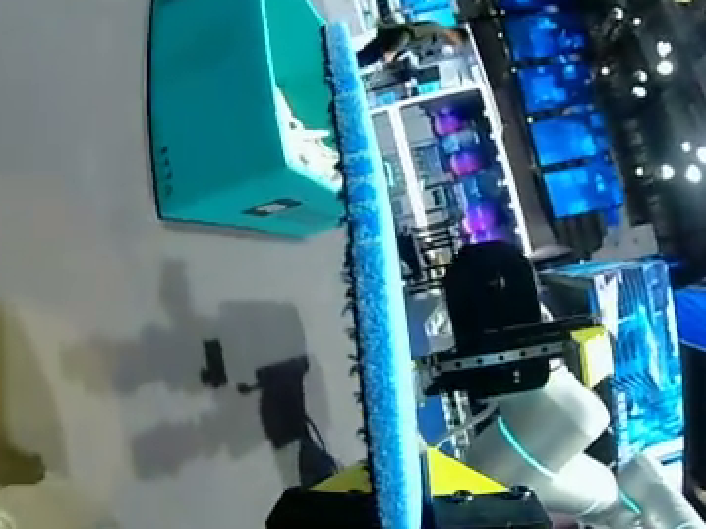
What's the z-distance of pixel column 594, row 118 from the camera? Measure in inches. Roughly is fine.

approximately 219 in

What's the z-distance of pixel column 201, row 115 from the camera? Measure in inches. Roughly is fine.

approximately 14 in

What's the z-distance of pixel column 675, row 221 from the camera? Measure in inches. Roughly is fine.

approximately 184 in

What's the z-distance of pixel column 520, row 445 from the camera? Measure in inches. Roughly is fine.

approximately 15 in

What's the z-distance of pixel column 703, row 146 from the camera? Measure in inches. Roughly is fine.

approximately 150 in

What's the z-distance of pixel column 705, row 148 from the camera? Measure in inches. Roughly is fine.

approximately 150 in

